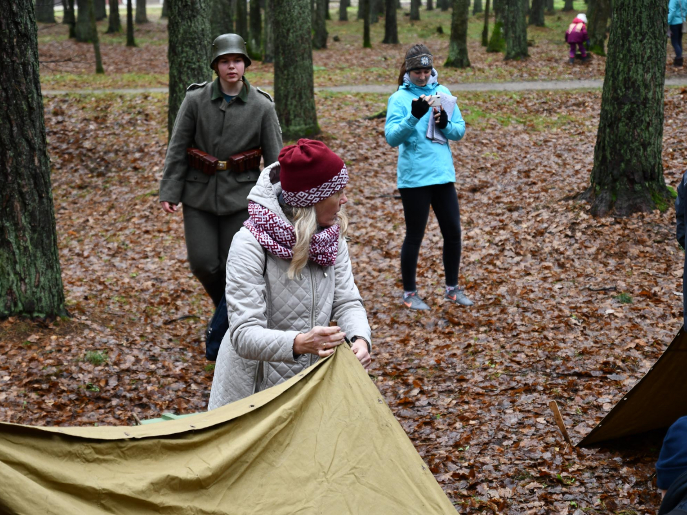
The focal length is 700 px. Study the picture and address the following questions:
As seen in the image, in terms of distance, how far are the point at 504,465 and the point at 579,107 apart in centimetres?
1242

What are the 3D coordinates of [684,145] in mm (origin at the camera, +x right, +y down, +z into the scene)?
(5421, -1785, 11168)

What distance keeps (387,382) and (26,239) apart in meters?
3.29

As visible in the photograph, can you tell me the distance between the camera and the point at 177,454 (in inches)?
96.3

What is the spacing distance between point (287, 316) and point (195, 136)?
281 centimetres

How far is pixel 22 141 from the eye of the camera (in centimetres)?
572

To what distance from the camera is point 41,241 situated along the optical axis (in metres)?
5.95

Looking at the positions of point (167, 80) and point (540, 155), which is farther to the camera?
point (167, 80)

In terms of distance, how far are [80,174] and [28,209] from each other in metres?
7.01

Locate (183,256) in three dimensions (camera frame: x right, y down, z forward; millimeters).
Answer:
(-2132, -13, 9253)

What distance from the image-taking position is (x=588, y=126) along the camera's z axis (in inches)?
542

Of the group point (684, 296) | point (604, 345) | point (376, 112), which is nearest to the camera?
point (684, 296)

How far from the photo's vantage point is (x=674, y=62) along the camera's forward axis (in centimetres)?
1838

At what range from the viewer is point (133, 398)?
5.55 m

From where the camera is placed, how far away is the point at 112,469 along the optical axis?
7.57 ft

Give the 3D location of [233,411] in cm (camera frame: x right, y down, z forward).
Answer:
(-42, 59, 265)

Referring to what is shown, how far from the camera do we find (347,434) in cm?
273

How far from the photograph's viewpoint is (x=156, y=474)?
2.34 meters

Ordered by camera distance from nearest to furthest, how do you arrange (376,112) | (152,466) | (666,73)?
(152,466) → (376,112) → (666,73)

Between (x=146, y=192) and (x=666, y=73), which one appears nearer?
(x=146, y=192)

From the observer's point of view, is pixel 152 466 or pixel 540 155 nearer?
pixel 152 466

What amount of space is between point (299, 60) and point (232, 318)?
9.64 metres

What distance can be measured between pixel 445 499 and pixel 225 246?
10.9ft
